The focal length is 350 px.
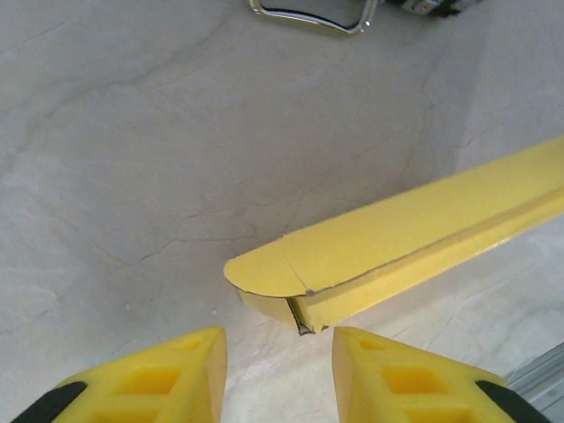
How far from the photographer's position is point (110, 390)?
0.061 meters

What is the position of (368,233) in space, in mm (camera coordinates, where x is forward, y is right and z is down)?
(152, 37, 9)

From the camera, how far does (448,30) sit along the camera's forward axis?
0.342m

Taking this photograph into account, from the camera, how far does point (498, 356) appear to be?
0.350m

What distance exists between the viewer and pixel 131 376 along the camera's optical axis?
0.069 meters

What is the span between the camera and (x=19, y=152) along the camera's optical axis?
0.225 metres

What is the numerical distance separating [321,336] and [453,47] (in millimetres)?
300

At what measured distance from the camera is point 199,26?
265 mm

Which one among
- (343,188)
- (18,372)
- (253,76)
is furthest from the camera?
(343,188)

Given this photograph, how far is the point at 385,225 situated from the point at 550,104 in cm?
35.9

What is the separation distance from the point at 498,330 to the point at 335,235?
0.984 ft

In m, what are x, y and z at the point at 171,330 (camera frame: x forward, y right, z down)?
(0.252, -0.079, 0.086)

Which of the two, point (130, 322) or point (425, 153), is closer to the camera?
point (130, 322)

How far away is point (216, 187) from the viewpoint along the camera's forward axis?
10.45 inches

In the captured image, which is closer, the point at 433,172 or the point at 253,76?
the point at 253,76

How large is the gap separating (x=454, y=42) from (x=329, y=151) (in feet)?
0.588

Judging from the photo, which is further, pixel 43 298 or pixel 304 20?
pixel 304 20

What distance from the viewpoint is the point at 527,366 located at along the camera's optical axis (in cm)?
36.2

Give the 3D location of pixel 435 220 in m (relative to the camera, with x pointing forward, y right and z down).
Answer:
(0.160, 0.069, 0.004)

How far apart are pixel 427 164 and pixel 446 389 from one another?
0.969ft

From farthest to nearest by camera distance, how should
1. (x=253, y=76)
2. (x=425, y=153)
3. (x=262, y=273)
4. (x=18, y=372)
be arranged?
(x=425, y=153), (x=253, y=76), (x=18, y=372), (x=262, y=273)

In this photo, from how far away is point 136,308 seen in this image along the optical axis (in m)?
0.244

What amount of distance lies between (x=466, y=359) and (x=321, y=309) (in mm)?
272
